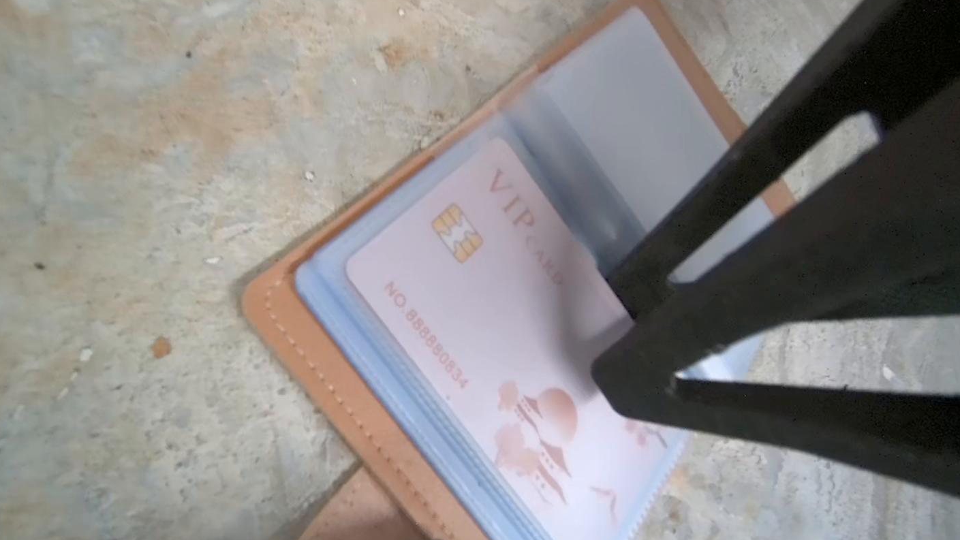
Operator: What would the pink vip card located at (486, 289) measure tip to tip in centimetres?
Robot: 9.0
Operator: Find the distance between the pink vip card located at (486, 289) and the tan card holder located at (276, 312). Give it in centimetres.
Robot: 4.7
